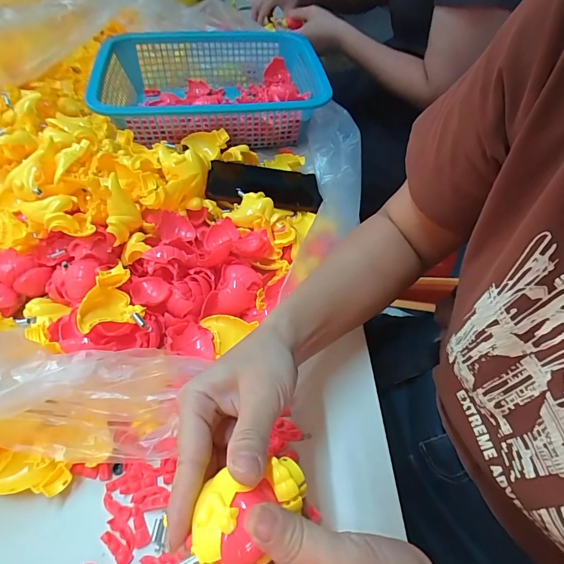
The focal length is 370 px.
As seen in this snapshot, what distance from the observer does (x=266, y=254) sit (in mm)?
436

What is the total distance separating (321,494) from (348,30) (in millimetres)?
813

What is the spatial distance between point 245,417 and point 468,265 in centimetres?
21.2

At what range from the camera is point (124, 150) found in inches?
19.63

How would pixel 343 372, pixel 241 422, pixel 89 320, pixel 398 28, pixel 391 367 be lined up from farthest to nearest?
pixel 398 28
pixel 391 367
pixel 343 372
pixel 89 320
pixel 241 422

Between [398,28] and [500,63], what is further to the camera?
[398,28]

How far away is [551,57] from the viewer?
19.5 cm

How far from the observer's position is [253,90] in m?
0.702

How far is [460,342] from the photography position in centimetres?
29.2

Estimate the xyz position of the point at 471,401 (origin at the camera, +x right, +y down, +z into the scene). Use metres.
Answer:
(0.152, 0.096, 0.298)

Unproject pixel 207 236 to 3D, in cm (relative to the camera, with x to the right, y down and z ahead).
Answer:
(-9.0, -5.6, 44.8)

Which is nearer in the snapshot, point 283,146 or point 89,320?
point 89,320

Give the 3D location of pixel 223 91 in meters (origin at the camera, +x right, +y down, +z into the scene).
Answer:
(-0.109, -0.357, 0.693)

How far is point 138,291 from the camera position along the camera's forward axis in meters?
0.396

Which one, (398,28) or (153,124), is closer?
(153,124)

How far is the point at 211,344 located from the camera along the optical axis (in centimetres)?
37.7

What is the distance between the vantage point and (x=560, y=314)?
0.229 m

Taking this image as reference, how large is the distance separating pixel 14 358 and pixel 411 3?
93.2 cm

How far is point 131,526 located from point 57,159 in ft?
1.274

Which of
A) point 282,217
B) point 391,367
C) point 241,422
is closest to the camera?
point 241,422

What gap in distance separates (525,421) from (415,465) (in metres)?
0.143

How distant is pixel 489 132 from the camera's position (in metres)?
0.241

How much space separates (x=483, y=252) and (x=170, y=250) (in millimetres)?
299
